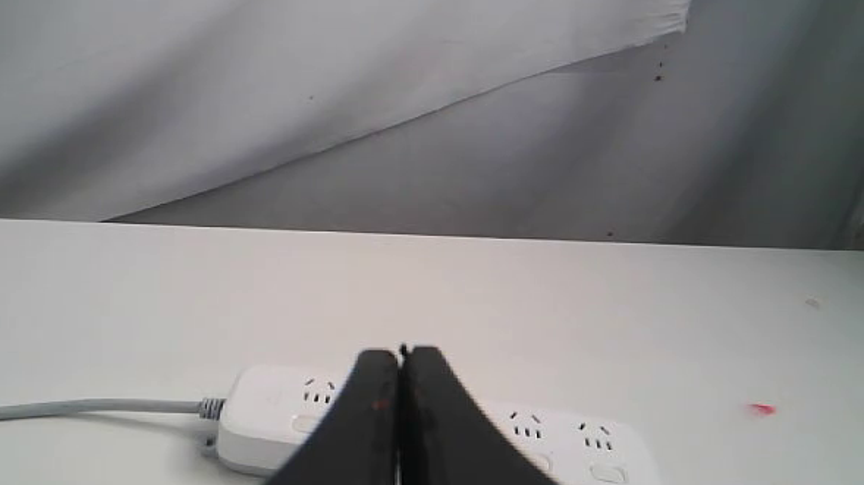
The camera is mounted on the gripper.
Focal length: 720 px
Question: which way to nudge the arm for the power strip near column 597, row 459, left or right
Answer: Right.

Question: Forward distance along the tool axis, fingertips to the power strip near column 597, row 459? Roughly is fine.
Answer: 24 cm.

